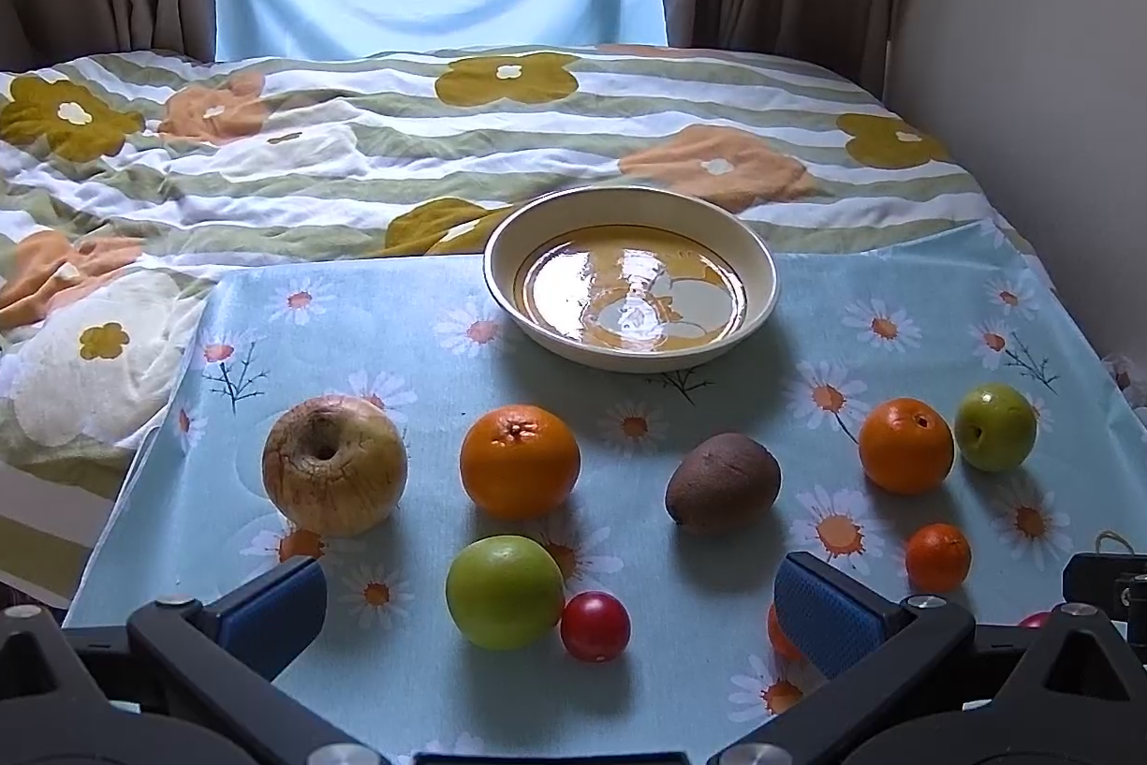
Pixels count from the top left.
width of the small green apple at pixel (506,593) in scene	5.1 cm
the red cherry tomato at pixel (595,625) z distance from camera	29.4 cm
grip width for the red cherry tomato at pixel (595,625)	3.2 cm
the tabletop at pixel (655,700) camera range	29.0 cm
